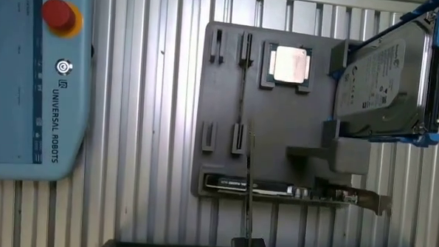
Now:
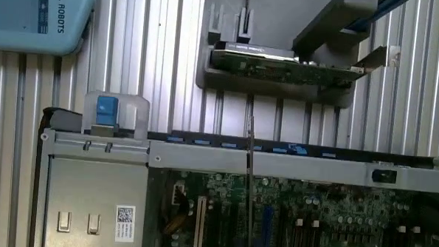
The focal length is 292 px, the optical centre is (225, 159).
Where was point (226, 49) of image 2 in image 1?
[218, 185]
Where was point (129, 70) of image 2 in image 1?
[124, 183]
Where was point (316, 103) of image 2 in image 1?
[311, 206]
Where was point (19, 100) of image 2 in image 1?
[16, 213]
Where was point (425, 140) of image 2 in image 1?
[423, 234]
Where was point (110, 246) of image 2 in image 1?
out of view
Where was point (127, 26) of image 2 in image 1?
[121, 138]
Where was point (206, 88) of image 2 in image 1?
[201, 197]
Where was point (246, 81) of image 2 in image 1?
hidden
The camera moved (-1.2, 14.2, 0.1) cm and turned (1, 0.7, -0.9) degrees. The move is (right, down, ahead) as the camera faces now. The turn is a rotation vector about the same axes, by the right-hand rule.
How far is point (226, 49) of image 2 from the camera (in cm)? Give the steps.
In image 1: (218, 185)
Lens distortion: small
With the camera's turn undone = (218, 185) rotated by (-1, -0.7, 0.9) degrees = (214, 190)
Parallax in y = 190 - 49 = 141 px
Pixels from centre = 190 - 159 = 31 px
Depth = (focal length × move down - pixels from centre × move ahead) / parallax = (292 × 14.2 - 31 × 0.1) / 141 = (4146.4 - 3.1) / 141 = 4143.3 / 141 = 29.4 cm
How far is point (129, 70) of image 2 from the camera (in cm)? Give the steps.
In image 1: (124, 183)
Lens distortion: small
With the camera's turn undone = (124, 183) rotated by (-1, -0.7, 0.9) degrees = (119, 187)
Parallax in y = 187 - 70 = 117 px
Pixels from centre = 187 - 159 = 28 px
Depth = (focal length × move down - pixels from centre × move ahead) / parallax = (292 × 14.2 - 28 × 0.1) / 117 = (4146.4 - 2.8) / 117 = 4143.6 / 117 = 35.4 cm
